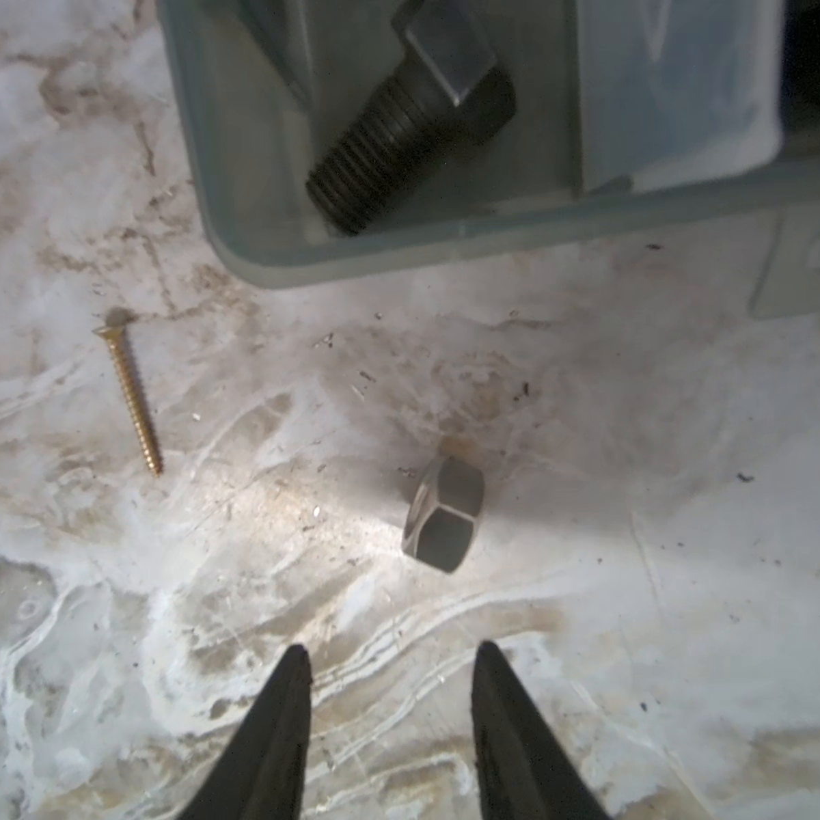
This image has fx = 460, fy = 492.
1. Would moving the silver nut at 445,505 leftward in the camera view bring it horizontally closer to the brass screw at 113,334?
yes
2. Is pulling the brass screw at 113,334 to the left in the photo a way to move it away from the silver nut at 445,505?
yes
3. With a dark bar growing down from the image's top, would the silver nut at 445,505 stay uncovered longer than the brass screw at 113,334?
yes
